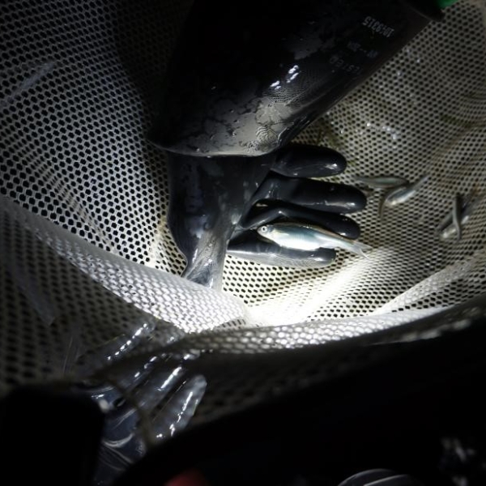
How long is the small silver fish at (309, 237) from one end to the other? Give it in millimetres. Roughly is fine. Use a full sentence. In real life, the small silver fish at (309, 237) is about 95 mm long.
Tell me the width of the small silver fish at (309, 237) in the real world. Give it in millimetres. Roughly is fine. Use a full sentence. The width of the small silver fish at (309, 237) is 19 mm.
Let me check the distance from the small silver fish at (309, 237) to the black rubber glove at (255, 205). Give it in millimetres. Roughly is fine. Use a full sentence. The distance separating the small silver fish at (309, 237) and the black rubber glove at (255, 205) is roughly 52 mm.
